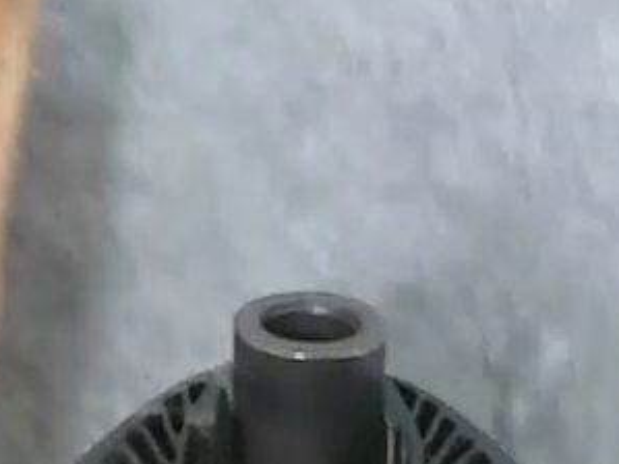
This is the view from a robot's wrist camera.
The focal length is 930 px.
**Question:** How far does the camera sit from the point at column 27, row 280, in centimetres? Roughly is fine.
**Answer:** 20 centimetres

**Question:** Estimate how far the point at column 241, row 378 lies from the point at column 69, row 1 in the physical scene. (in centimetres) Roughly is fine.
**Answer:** 16 centimetres

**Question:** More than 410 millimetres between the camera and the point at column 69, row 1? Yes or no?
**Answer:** no

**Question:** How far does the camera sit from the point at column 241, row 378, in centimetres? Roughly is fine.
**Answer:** 11 centimetres

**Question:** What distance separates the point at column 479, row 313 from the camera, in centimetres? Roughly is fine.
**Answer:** 22 centimetres

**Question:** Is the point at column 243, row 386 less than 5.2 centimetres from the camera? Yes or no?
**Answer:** no

